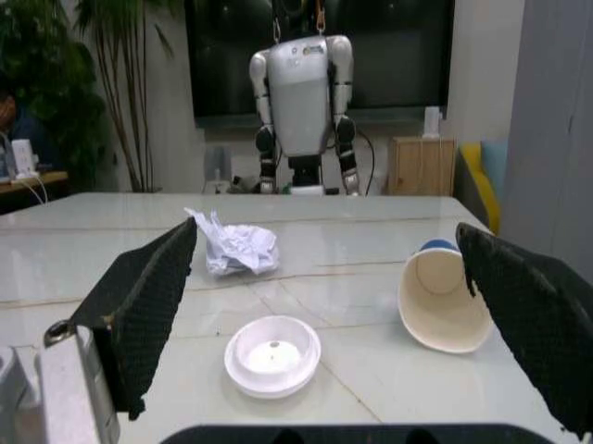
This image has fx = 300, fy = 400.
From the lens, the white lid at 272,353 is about 1.0 ft away.
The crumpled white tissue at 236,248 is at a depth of 1.6 ft.
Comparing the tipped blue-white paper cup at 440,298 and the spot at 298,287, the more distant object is the spot at 298,287.
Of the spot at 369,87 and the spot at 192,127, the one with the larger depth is the spot at 192,127.
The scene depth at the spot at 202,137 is 8.5 ft.
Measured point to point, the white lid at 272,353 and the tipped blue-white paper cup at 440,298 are 0.6 ft apart.
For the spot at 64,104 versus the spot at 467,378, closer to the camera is the spot at 467,378.
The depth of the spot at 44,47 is 7.2 ft.
